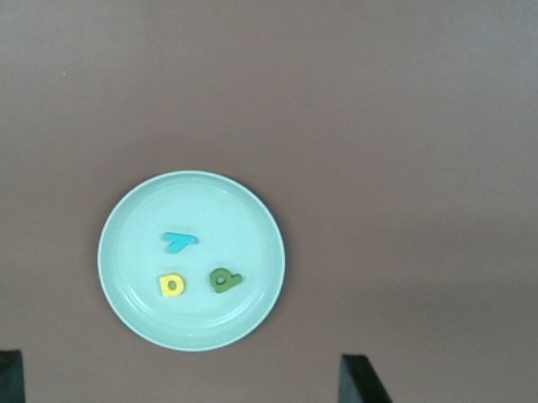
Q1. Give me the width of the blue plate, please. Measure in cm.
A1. 19.8 cm

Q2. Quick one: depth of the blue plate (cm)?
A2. 59.1 cm

